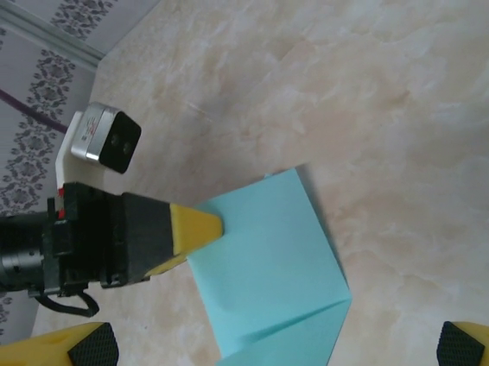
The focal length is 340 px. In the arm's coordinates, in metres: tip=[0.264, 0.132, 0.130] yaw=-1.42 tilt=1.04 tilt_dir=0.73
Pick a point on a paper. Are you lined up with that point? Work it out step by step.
Paper: at (273, 268)
Going straight down, the gripper lands at: (435, 337)
Offset right in the picture ≈ -0.095 m
Offset up in the picture ≈ 0.047 m
Picture right, in the arm's axes = (cos(yaw), sin(yaw)) = (cos(-1.42), sin(-1.42)) = (0.150, -0.989)
Picture up, in the arm's axes = (-sin(yaw), cos(yaw)) = (0.989, 0.150)
Move = offset right × picture right + offset up × picture up = -0.095 × (0.150, -0.989) + 0.047 × (0.989, 0.150) = (0.032, 0.101) m
Goal = tip + move = (0.264, 0.132) + (0.032, 0.101) = (0.296, 0.233) m
Distance to move = √(0.032² + 0.101²) = 0.106 m
Lined up (within 0.02 m)? 0.106 ≥ 0.02, so no
